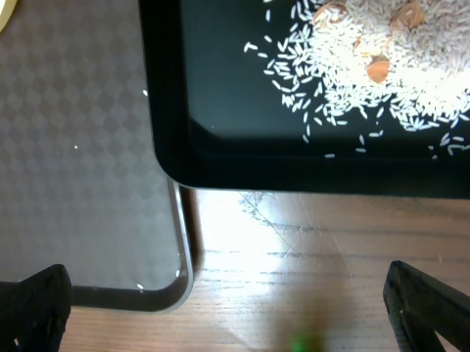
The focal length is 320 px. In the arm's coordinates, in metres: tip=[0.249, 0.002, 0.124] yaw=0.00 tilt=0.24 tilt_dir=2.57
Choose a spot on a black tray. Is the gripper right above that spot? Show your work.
Black tray: at (229, 145)
Going straight down, the gripper lands at: (258, 176)
Gap right in the picture ≈ -0.023 m
Gap up in the picture ≈ 0.015 m
Picture right, in the arm's axes = (cos(yaw), sin(yaw)) = (cos(0.00), sin(0.00)) = (1.000, 0.000)
Picture up, in the arm's axes = (-sin(yaw), cos(yaw)) = (0.000, 1.000)
Move = gap right × picture right + gap up × picture up = -0.023 × (1.000, 0.000) + 0.015 × (0.000, 1.000) = (-0.023, 0.015) m
Target = tip + move = (0.249, 0.002) + (-0.023, 0.015) = (0.226, 0.017) m
Length of the move = √((-0.023)² + 0.015²) = 0.027 m
Lined up (within 0.02 m)? 0.027 ≥ 0.02, so no
